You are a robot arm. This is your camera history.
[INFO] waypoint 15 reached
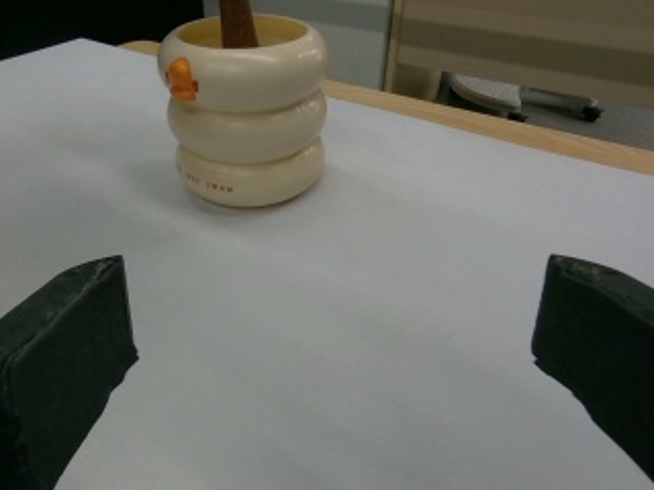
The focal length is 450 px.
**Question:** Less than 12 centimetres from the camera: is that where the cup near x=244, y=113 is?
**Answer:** No

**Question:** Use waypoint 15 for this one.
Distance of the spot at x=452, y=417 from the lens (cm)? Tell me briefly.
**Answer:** Approximately 18 centimetres.

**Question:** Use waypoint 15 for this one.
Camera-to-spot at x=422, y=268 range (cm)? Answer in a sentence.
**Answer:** It's about 25 centimetres away.

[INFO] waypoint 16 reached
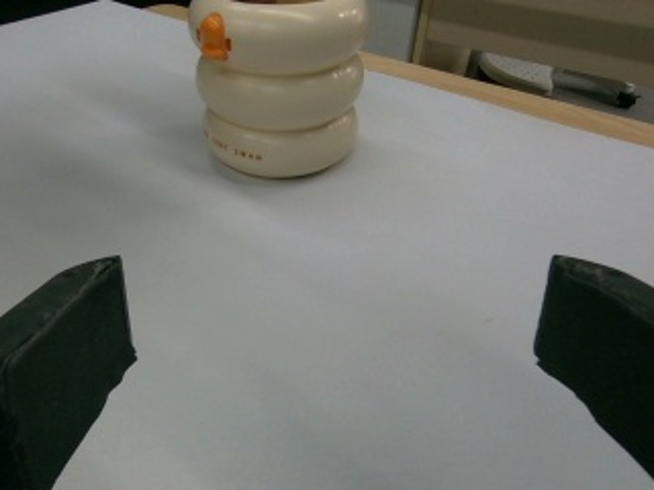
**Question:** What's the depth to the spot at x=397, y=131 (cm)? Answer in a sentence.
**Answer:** I'd estimate 33 centimetres.

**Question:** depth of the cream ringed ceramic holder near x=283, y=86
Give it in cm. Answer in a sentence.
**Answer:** The cream ringed ceramic holder near x=283, y=86 sits about 24 centimetres away.

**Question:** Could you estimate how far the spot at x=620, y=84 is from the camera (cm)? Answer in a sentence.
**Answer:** It's 182 centimetres away.

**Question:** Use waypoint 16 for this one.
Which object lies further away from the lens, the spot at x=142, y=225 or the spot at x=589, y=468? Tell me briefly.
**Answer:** the spot at x=142, y=225

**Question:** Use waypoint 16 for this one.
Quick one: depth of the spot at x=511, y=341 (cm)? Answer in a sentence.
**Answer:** The camera is 20 centimetres from the spot at x=511, y=341.

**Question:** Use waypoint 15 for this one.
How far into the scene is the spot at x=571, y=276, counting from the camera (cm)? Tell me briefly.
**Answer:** About 8 centimetres from the camera.

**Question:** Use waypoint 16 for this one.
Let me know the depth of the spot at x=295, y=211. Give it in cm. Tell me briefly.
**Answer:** Roughly 26 centimetres from the viewpoint.

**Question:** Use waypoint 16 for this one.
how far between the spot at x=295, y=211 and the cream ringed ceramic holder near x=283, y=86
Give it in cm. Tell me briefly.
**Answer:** approx 7 centimetres

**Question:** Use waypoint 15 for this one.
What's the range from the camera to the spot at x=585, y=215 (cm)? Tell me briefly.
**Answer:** 30 centimetres, roughly.

